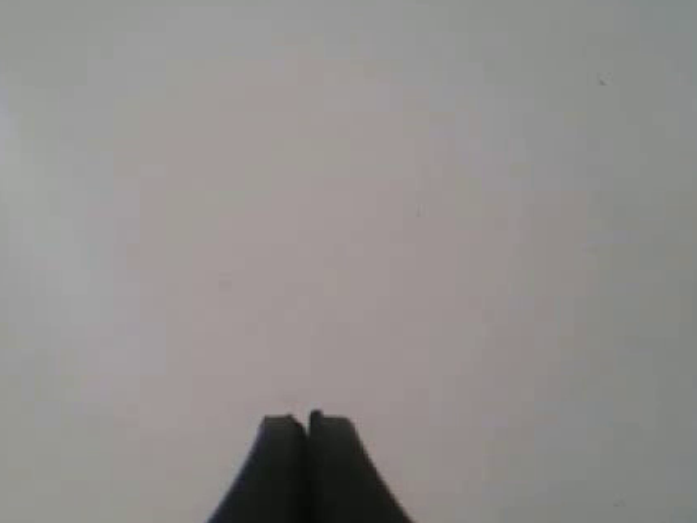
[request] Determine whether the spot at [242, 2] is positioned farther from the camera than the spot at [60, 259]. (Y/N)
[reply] Y
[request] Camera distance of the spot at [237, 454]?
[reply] 26.4 cm
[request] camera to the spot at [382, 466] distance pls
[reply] 25.5 cm
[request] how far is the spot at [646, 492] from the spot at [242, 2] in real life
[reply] 38.8 cm
